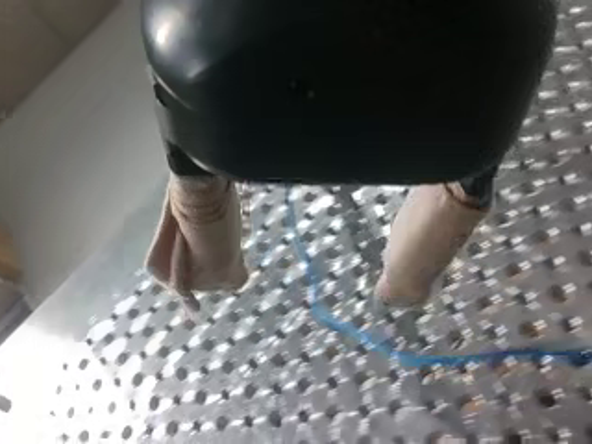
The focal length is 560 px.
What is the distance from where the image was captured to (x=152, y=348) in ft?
1.008

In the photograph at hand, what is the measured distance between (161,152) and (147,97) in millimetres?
312

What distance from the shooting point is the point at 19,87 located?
7.469 ft

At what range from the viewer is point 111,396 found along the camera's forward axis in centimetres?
30.0

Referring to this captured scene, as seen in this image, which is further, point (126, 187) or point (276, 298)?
point (126, 187)

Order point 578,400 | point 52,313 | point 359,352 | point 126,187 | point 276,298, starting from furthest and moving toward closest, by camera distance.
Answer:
point 126,187 > point 52,313 > point 276,298 > point 359,352 > point 578,400

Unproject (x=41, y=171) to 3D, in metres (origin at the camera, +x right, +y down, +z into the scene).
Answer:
(-0.850, -0.170, 1.876)

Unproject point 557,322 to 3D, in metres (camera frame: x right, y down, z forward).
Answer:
(0.103, 0.040, 0.224)

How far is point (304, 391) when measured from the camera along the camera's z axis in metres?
0.253

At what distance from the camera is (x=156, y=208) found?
0.377 metres

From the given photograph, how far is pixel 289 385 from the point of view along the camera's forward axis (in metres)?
0.258

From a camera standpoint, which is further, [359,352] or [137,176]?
[137,176]

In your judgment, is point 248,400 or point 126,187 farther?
point 126,187

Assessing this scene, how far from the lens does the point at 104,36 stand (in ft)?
7.442

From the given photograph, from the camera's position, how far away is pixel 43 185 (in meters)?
1.815

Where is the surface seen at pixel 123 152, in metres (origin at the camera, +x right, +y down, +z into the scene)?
(-0.531, -0.213, 1.726)

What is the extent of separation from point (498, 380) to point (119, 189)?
153.2cm

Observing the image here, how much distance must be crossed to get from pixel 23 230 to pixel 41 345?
1529 mm

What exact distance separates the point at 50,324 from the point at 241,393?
0.521ft

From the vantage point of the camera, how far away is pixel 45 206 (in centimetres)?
174.0

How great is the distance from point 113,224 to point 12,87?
1.098 meters

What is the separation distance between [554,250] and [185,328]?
18.7 cm

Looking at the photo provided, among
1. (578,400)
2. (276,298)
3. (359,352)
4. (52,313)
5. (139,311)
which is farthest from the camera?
(52,313)
